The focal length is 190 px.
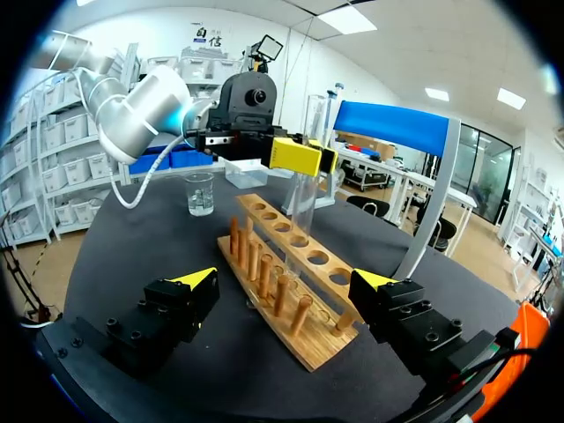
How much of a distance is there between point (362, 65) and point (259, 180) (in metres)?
4.059

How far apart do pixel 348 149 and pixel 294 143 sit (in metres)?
2.209

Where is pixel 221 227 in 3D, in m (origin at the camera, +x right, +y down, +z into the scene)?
(-0.125, 0.043, 0.347)

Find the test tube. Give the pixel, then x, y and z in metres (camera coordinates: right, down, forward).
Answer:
(304, 198), at (0.016, -0.006, 0.164)

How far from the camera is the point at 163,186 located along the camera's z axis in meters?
0.505

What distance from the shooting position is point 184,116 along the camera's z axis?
24.4 cm

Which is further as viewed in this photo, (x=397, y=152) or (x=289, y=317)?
(x=397, y=152)

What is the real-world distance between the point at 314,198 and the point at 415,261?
0.611 feet

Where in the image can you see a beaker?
(200, 192)

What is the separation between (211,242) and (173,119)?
219 millimetres

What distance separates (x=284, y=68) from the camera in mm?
2162

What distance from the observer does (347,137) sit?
3.139 meters

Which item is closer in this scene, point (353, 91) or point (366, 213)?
point (366, 213)

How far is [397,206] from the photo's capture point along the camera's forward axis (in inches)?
64.58

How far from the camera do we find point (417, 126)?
0.706 ft

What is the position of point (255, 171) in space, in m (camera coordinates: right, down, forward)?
(-0.092, -0.103, 0.548)

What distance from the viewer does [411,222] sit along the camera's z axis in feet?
7.677

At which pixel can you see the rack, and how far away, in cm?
[326,339], 15.1 cm

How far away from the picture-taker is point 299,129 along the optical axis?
2.793 meters
